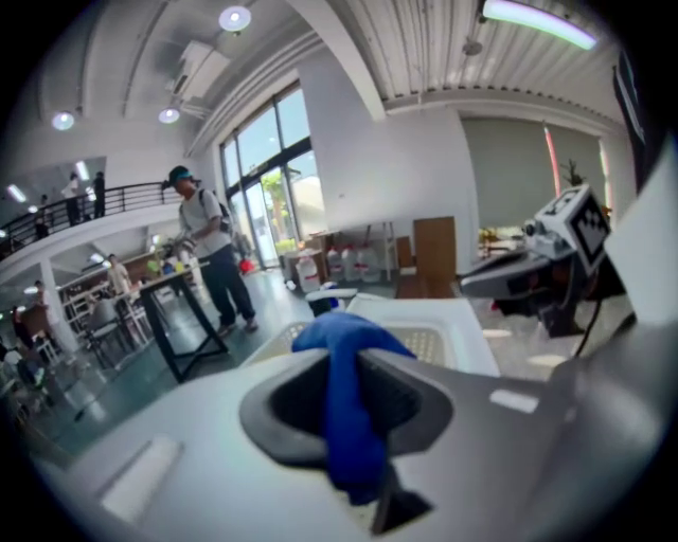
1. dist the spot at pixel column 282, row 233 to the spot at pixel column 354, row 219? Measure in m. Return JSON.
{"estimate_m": 1.92}
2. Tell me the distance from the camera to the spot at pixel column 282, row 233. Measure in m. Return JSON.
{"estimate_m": 3.60}
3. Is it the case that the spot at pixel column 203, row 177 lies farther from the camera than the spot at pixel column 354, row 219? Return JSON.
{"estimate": true}
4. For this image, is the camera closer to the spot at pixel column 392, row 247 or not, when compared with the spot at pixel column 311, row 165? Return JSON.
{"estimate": true}
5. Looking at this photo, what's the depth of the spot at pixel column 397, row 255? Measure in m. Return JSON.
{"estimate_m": 2.41}
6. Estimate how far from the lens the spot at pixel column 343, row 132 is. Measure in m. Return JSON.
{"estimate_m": 2.10}
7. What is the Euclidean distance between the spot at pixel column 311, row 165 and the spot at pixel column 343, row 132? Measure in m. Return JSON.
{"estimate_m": 0.96}
